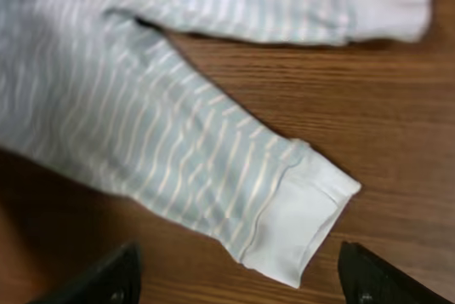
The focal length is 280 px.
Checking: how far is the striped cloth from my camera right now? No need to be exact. 18 centimetres.
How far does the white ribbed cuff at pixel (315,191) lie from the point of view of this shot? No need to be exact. 15 centimetres.
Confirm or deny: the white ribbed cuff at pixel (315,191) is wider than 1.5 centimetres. Yes.
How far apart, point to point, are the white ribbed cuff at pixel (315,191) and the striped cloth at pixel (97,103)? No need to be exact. 15 centimetres.
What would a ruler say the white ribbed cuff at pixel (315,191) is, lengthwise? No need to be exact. 7 centimetres.
